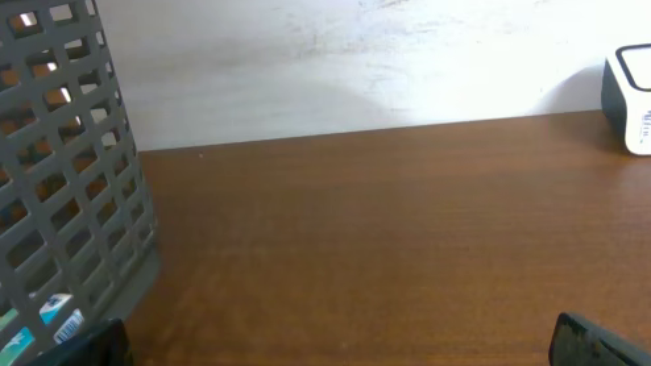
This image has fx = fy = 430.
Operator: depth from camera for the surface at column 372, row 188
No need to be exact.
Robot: 48 cm.
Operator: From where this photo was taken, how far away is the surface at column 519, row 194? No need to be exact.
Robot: 42 cm.
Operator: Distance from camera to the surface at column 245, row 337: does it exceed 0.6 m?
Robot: No.
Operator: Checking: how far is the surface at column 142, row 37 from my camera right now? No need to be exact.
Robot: 64 cm.
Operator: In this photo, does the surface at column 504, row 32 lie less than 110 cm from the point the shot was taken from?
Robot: Yes.
